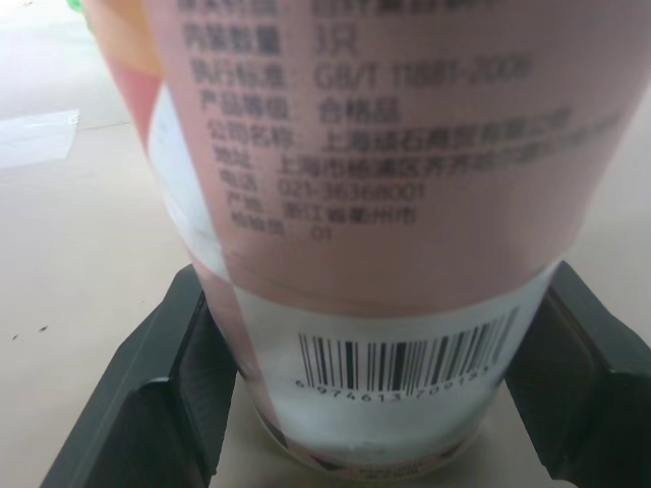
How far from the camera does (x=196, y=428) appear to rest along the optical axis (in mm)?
62

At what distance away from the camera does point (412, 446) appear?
67 millimetres

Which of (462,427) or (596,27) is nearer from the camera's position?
(596,27)

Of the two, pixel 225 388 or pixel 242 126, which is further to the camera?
pixel 225 388

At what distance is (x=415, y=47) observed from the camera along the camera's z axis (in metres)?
0.04

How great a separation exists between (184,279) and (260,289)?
2.7 cm

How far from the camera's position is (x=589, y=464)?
0.06 metres

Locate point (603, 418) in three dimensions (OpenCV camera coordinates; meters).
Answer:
(0.040, 0.025, 0.057)

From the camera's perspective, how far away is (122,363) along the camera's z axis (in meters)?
0.06

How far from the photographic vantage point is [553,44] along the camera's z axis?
36mm

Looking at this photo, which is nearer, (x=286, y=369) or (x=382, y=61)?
(x=382, y=61)

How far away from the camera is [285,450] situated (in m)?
0.08

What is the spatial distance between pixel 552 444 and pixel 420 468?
23mm

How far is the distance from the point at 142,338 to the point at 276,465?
3.6 cm

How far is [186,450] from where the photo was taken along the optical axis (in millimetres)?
62

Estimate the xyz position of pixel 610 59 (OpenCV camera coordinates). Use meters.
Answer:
(0.028, -0.018, 0.039)

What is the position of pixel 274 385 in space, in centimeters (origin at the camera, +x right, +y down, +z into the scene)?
(-0.8, 2.2, 6.3)

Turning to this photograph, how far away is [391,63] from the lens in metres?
0.04
